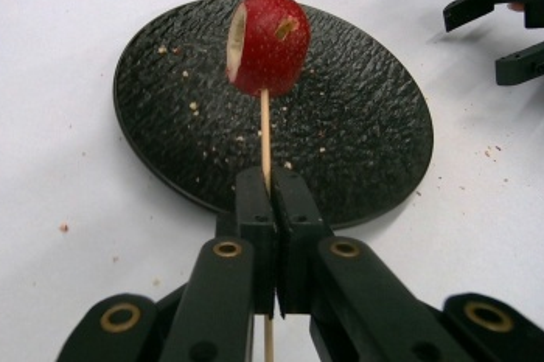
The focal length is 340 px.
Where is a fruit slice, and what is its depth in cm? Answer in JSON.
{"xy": [269, 36], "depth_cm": 9.6}
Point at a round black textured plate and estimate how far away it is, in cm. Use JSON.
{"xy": [352, 132], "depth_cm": 22.3}
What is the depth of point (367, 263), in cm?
6.6
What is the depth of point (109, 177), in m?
0.193
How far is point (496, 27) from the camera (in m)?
0.348
